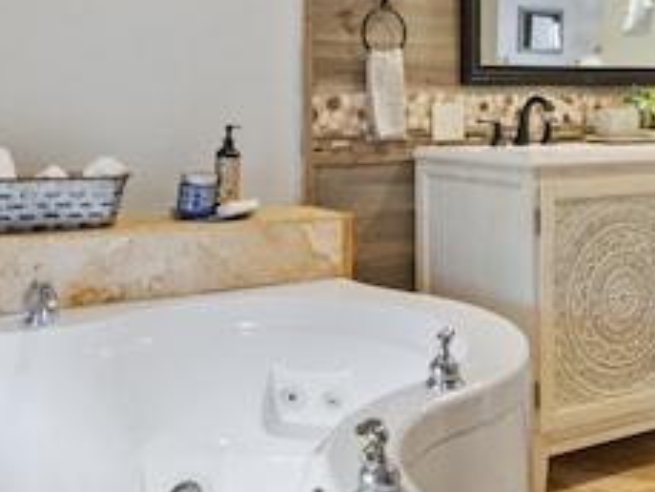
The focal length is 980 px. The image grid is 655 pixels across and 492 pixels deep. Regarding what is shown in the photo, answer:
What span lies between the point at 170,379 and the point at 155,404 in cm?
6

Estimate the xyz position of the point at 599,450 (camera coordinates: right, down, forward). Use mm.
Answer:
(792, 592, 2826)

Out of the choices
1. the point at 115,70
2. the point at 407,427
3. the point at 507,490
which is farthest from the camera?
the point at 115,70

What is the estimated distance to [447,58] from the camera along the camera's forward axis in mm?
2962

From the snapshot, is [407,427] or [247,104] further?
[247,104]

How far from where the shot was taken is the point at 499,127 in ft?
10.0

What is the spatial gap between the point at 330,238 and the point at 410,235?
53cm

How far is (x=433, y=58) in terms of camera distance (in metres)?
2.94

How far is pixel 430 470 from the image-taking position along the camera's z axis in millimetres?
1412

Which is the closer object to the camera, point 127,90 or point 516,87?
point 127,90

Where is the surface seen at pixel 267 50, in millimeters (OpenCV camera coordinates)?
(-159, -535, 2684)

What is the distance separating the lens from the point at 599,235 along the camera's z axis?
8.16 ft

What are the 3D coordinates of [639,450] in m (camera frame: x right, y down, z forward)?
(0.90, 0.59, 2.81)

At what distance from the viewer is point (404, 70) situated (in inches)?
113

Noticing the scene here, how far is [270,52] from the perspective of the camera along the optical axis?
8.82 feet

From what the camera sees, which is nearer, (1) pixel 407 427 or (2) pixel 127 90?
(1) pixel 407 427

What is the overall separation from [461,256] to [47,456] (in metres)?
1.23

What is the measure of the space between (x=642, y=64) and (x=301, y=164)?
1339 mm

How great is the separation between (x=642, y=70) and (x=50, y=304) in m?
2.19

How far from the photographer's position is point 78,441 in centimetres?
194

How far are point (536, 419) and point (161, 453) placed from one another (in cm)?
94

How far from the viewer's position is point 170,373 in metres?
2.08

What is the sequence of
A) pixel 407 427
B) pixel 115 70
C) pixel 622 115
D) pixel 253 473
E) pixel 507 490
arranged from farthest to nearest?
pixel 622 115
pixel 115 70
pixel 253 473
pixel 507 490
pixel 407 427
